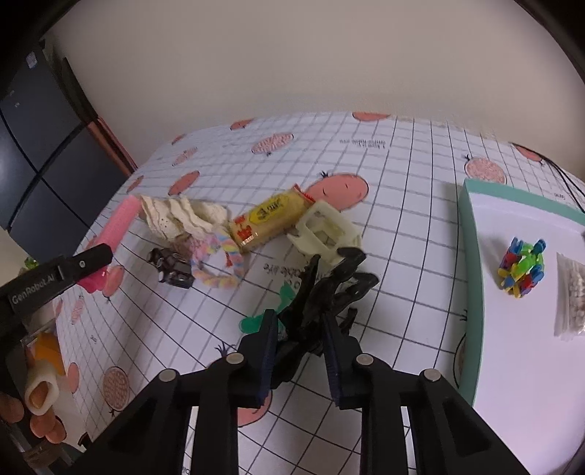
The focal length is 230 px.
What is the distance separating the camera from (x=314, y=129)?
0.328 meters

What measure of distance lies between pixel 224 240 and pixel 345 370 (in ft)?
0.552

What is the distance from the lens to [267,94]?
406 millimetres

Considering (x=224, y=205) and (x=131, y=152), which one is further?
(x=131, y=152)

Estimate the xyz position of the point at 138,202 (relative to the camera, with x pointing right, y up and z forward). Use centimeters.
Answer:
(-16.5, 5.7, 18.6)

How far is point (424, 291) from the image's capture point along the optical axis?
15.1 cm

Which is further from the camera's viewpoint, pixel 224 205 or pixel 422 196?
pixel 224 205

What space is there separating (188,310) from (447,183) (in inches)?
12.02

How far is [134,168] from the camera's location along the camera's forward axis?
47.55 inches

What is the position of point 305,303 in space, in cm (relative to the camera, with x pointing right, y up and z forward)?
(0.5, -2.6, 12.8)

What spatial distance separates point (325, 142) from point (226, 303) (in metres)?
0.256

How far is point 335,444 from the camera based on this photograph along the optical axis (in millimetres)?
110

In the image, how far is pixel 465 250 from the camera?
0.154 metres

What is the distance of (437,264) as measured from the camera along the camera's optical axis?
6.20 inches

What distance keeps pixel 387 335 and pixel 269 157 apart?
0.288 m

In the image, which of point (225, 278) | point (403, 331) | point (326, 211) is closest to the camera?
point (403, 331)

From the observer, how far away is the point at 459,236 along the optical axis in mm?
163
